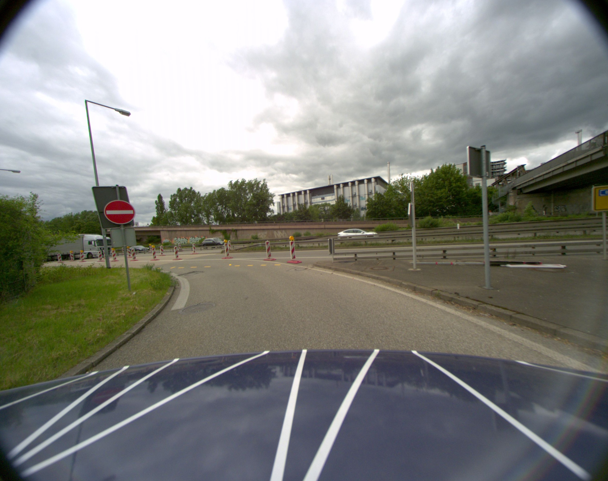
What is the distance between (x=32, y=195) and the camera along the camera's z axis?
9703 mm

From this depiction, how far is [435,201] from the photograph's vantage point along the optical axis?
41966 mm

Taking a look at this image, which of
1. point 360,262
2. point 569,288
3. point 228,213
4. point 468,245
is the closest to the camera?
point 569,288

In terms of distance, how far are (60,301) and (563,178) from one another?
4451 cm

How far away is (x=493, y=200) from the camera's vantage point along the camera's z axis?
40070 mm

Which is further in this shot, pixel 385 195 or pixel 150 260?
pixel 385 195

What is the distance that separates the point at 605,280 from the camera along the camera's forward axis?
498 cm

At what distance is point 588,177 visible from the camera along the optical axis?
85.3ft

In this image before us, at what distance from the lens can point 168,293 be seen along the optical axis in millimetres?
7507

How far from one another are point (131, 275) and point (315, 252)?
1157cm

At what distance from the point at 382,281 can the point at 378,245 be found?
10182 mm

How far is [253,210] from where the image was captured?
6058 cm

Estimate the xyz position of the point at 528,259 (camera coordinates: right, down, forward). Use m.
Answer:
(9.20, 0.67, 8.78)

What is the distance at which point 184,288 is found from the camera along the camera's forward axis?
8.74 meters

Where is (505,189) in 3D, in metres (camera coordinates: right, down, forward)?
(42.82, -11.32, 45.74)

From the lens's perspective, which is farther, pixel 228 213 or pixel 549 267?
pixel 228 213

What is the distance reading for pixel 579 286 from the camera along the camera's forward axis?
469 cm

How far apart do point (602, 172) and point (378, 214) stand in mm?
29735

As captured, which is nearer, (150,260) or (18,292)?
(18,292)

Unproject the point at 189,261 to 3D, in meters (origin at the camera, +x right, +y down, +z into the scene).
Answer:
(-10.28, 1.61, 18.91)

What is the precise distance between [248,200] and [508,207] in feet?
202

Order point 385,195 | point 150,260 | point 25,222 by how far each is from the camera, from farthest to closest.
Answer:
point 385,195 → point 150,260 → point 25,222

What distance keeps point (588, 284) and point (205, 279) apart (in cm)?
1246
